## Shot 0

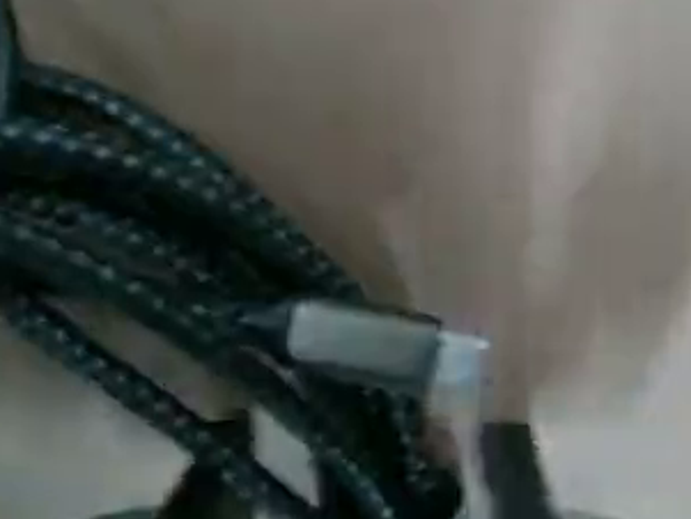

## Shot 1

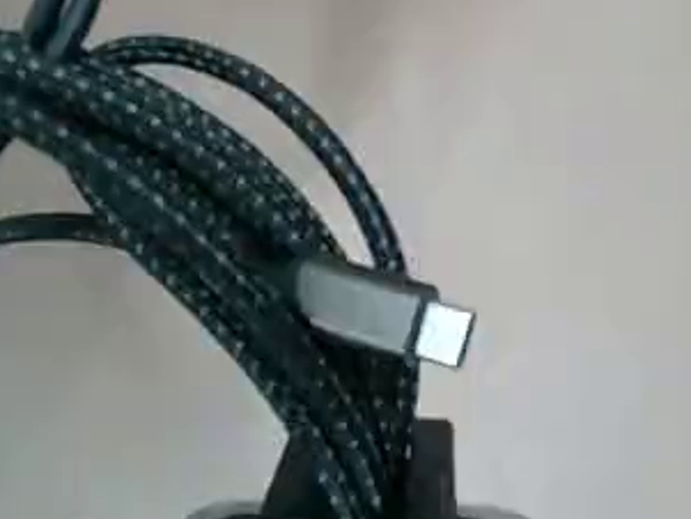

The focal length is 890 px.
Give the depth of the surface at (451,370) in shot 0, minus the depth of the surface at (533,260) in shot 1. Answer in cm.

-18.8 cm

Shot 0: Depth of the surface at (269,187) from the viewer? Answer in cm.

14.1 cm

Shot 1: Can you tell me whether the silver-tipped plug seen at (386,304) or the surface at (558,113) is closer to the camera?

The silver-tipped plug seen at (386,304)

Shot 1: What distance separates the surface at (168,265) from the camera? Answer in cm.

12.3 cm

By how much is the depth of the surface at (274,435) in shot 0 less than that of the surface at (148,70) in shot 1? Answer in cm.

13.6 cm

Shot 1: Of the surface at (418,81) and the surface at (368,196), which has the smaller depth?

The surface at (368,196)

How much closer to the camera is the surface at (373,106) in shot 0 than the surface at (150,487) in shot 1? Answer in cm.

22.0 cm

